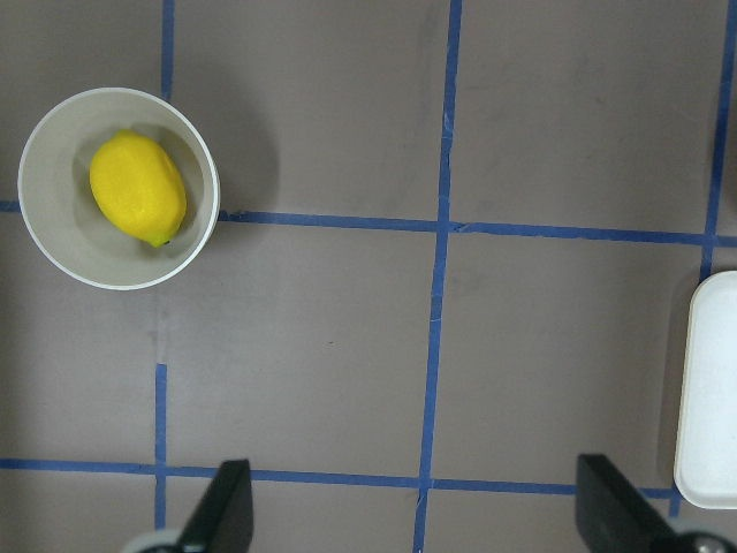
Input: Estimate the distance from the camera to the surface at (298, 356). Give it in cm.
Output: 48.8
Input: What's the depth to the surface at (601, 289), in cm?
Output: 47.9
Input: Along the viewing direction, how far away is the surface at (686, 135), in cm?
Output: 46.3
